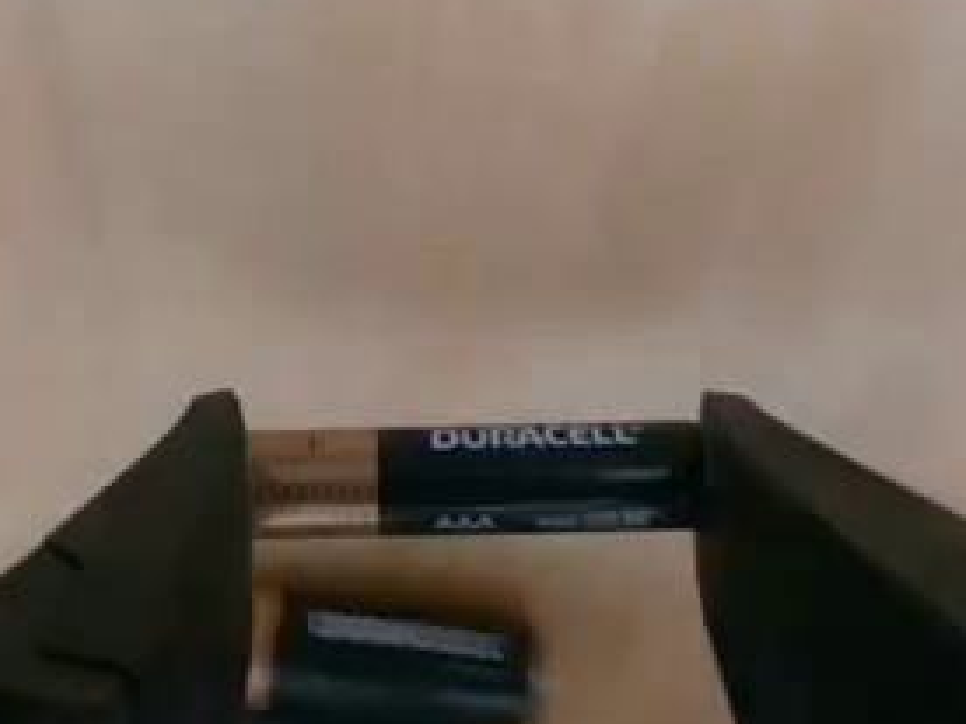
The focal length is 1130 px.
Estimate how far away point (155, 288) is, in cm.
12.6
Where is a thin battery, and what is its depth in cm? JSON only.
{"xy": [498, 477], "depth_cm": 9.7}
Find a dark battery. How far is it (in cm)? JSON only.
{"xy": [369, 666], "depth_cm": 13.4}
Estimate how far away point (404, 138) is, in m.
0.119
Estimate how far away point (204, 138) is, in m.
0.120
